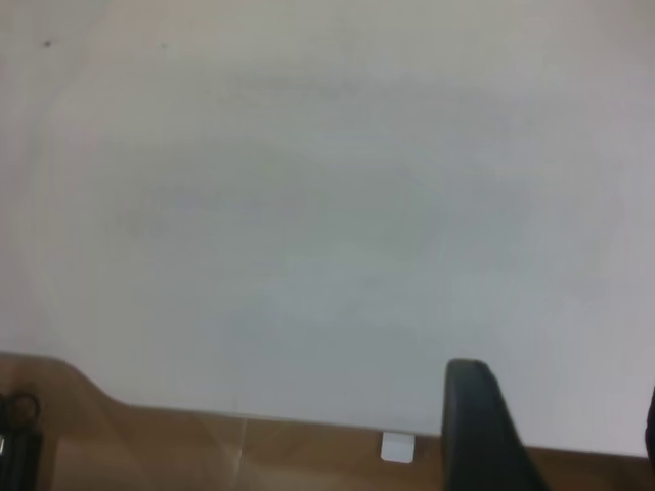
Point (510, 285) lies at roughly 43 cm from the camera.
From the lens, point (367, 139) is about 47 cm away.
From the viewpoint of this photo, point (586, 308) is 43 cm away.
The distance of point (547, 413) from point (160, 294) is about 27 cm.
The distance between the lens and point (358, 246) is 44 cm.
